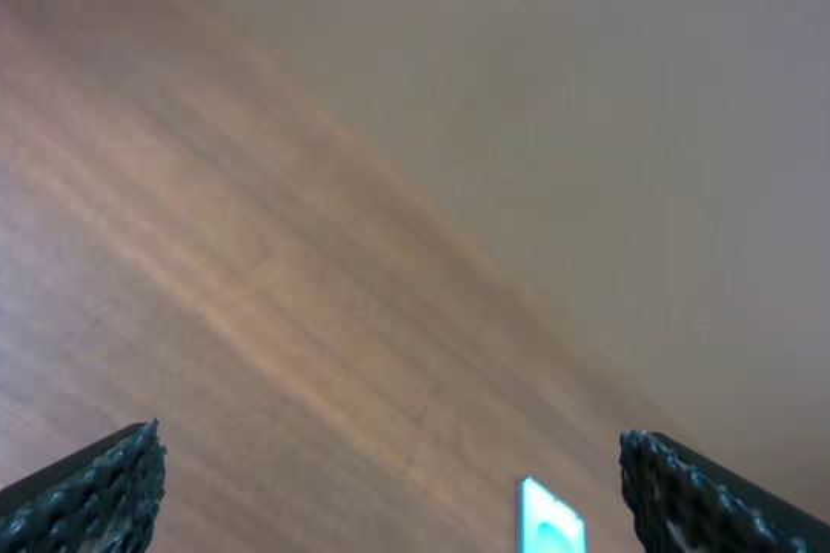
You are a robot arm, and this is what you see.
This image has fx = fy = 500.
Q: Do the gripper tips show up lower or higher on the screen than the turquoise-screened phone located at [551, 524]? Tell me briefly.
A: The gripper tips are higher in the image.
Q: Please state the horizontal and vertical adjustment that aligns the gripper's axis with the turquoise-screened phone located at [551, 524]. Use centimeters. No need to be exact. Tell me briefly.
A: Shift 11 cm to the right and 26 cm down.
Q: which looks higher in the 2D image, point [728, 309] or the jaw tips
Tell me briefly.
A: In the 2D image, point [728, 309] appears higher than the jaw tips.
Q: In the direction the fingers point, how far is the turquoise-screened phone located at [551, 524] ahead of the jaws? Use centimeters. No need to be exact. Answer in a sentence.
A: For the fingertips to be even with the turquoise-screened phone located at [551, 524], the arm must advance 18 cm.
